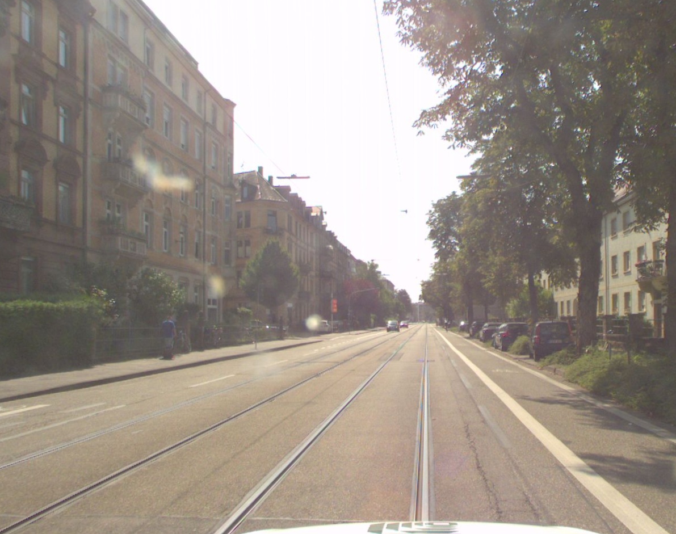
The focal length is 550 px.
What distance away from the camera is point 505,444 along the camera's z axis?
21.0 feet

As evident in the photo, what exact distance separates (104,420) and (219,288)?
38.3m

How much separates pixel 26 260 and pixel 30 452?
70.9 feet

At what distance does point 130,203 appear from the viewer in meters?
33.5

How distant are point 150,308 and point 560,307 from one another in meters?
45.5

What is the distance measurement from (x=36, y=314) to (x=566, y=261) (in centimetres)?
1870

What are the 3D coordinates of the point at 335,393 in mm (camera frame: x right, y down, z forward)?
(0, 2668, 11613)

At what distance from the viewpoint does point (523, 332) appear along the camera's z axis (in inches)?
1072

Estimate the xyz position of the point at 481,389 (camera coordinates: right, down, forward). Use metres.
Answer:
(3.32, 2.74, 12.05)

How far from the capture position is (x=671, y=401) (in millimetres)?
8202

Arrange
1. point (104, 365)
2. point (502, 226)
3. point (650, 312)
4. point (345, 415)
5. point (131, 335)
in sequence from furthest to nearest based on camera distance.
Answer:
point (650, 312)
point (502, 226)
point (131, 335)
point (104, 365)
point (345, 415)

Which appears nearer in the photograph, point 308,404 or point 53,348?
point 308,404

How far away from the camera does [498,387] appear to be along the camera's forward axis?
12.2 metres

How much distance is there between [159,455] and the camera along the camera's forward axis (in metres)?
6.67

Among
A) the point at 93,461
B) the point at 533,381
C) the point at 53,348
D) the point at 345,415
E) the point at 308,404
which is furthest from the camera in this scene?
the point at 53,348

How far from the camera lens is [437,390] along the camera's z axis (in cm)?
1189

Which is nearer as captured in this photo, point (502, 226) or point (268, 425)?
point (268, 425)

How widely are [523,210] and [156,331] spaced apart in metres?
17.0

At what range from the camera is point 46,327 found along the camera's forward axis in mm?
17146

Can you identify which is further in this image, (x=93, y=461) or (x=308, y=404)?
(x=308, y=404)

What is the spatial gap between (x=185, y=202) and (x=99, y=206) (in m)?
10.9

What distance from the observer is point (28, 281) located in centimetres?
2619

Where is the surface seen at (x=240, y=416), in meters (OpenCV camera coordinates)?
(-1.57, 2.49, 9.33)
